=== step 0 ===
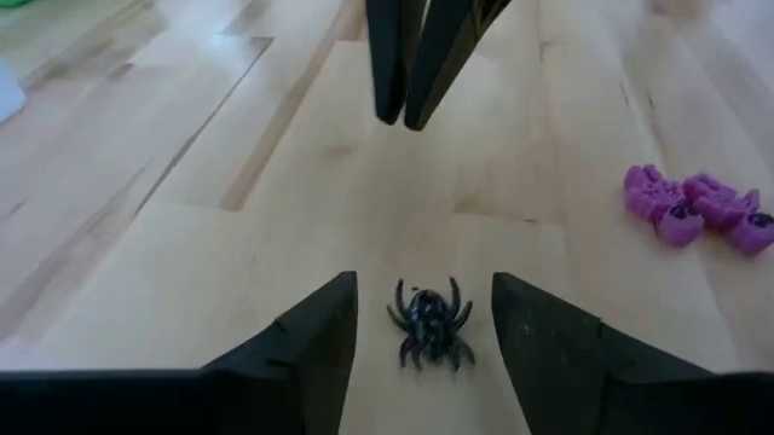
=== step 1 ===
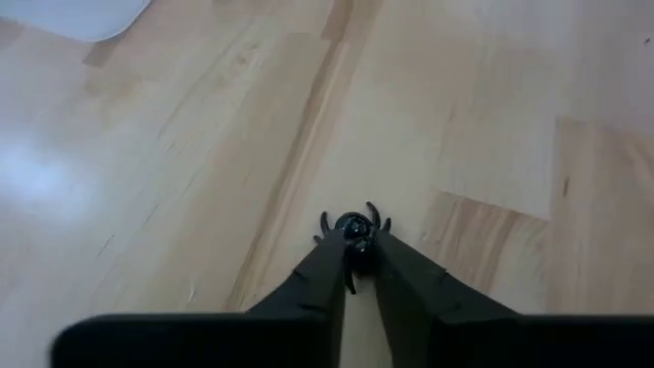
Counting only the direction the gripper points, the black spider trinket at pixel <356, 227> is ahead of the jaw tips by 0.9 cm.
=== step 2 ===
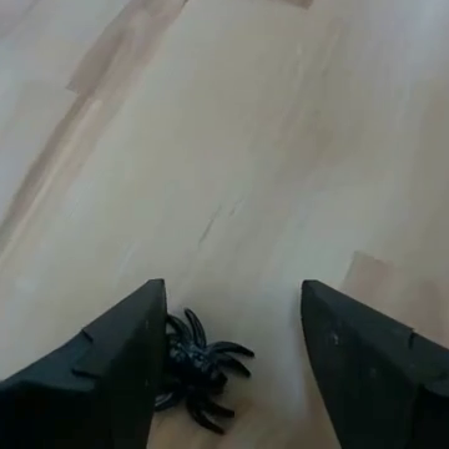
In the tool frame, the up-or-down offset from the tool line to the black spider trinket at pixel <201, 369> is 1.5 cm down.
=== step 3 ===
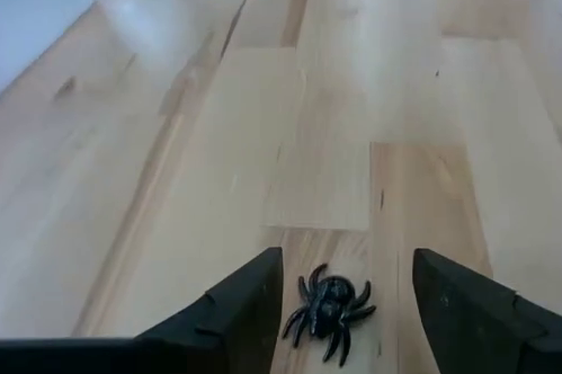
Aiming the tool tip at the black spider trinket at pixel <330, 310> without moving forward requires 0.5 cm to the left and 2.1 cm down.
